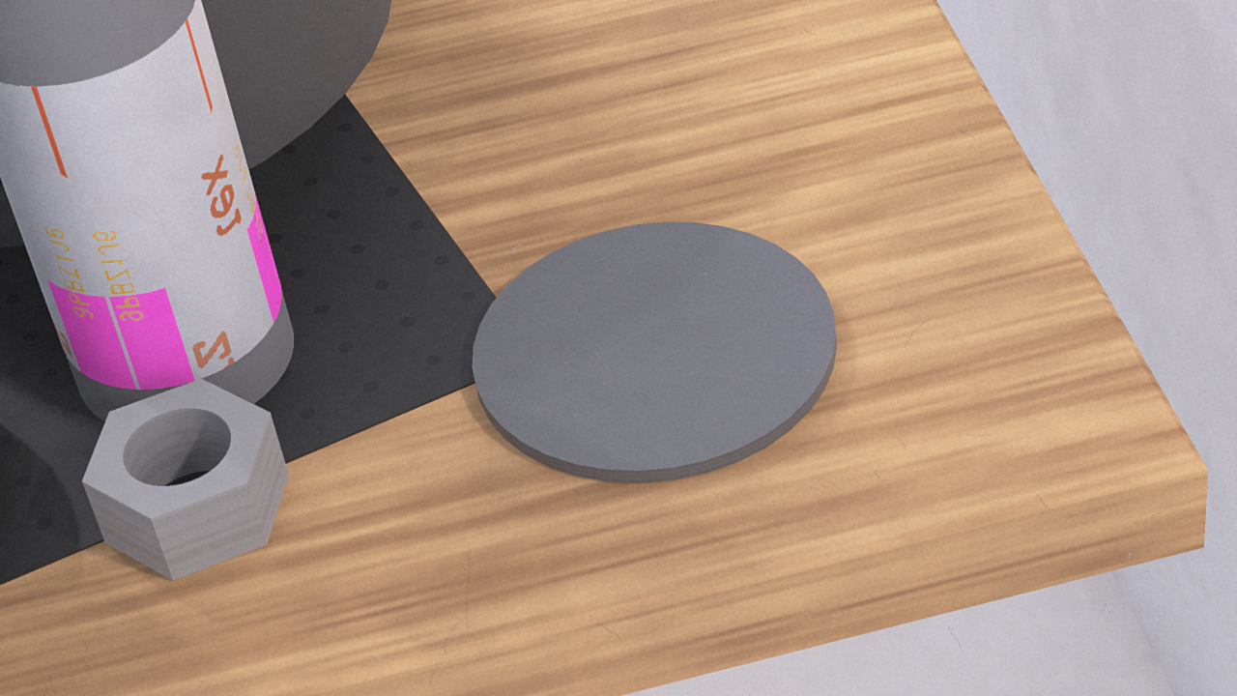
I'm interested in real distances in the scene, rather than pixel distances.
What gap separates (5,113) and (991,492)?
0.753ft

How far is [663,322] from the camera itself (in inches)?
23.72

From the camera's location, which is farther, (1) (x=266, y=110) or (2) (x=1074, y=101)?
(2) (x=1074, y=101)

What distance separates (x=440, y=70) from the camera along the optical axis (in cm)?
69.7

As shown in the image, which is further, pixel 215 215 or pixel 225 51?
pixel 225 51

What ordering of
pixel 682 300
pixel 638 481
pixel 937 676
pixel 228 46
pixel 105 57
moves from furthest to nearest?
pixel 937 676
pixel 228 46
pixel 682 300
pixel 638 481
pixel 105 57

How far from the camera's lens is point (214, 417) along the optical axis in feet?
1.885

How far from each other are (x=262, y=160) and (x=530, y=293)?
0.332ft

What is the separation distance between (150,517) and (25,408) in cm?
7.8

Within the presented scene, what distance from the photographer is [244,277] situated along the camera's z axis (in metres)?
0.585

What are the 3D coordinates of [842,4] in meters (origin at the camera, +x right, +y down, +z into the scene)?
(0.062, -0.095, 0.697)

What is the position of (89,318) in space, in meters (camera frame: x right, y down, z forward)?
(-0.121, -0.007, 0.578)

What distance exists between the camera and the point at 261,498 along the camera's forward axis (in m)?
0.565

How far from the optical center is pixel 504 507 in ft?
1.870

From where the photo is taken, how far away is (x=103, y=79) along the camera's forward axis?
532 millimetres

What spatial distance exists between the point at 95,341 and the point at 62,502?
39 mm

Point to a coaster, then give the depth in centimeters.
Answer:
[654,352], 59.5 centimeters

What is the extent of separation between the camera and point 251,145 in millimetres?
670
